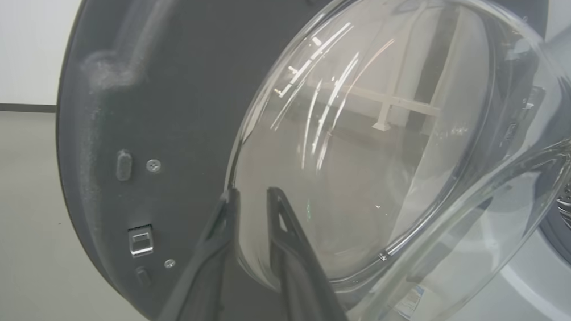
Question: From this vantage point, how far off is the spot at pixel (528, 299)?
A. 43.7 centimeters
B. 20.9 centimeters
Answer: A. 43.7 centimeters

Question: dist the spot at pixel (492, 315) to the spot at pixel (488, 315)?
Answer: 0.6 centimeters

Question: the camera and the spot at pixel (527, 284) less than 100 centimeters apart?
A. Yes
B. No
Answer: A. Yes

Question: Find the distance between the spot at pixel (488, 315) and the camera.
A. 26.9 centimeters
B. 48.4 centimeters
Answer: B. 48.4 centimeters

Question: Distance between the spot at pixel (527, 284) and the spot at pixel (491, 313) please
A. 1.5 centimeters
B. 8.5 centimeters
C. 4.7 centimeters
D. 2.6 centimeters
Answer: B. 8.5 centimeters

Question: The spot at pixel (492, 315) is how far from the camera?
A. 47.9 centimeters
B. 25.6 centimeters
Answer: A. 47.9 centimeters

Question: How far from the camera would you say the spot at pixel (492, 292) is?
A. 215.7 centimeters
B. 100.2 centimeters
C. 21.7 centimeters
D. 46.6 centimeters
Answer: D. 46.6 centimeters

